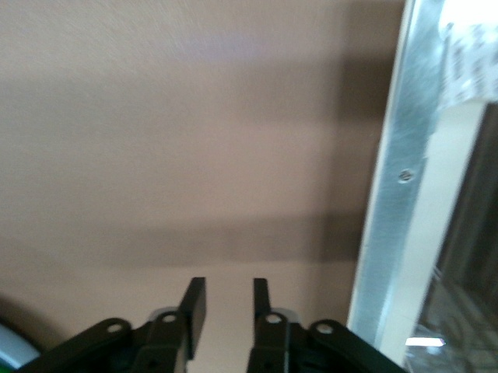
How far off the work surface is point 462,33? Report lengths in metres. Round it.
0.02 meters.
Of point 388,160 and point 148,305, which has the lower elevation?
Point 148,305.
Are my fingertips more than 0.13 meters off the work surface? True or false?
False.
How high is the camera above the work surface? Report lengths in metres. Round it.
0.17 meters.
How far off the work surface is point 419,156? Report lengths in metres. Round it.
0.02 meters.
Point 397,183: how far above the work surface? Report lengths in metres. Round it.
0.02 meters.
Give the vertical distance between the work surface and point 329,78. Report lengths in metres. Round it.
0.00 meters.
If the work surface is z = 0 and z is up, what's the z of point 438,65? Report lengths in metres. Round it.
0.02 meters.
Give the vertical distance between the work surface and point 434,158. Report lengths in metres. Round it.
0.02 meters.
